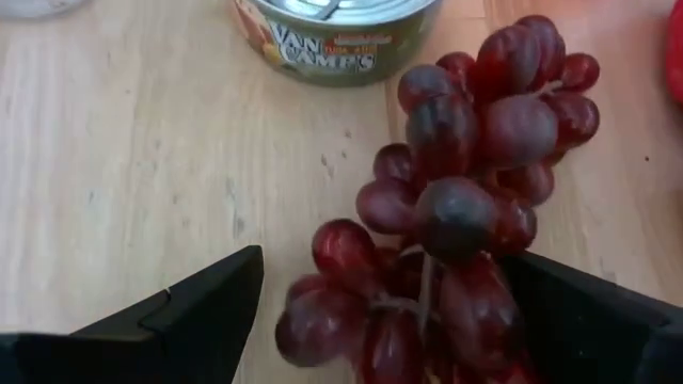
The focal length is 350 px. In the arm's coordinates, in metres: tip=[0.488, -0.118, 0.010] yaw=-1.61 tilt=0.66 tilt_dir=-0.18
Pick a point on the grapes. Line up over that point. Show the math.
Grapes: pixel (460, 203)
Going straight down, the gripper lands at: (376, 256)
Offset right in the picture: about 0.010 m
Offset up in the picture: about 0.005 m
Picture right, in the arm's axes = (cos(yaw), sin(yaw)) = (cos(-1.61), sin(-1.61)) = (-0.039, -0.999)
Picture up, in the arm's axes = (-sin(yaw), cos(yaw)) = (0.999, -0.039)
Move = offset right * picture right + offset up * picture up = 0.010 * (-0.039, -0.999) + 0.005 * (0.999, -0.039) = (0.005, -0.010) m
Target = tip + move = (0.488, -0.118) + (0.005, -0.010) = (0.493, -0.128) m
Distance to move = sqrt(0.005^2 + (-0.010)^2) = 0.011 m
Lined up before the move (within 0.02 m)? 0.011 < 0.02, so yes
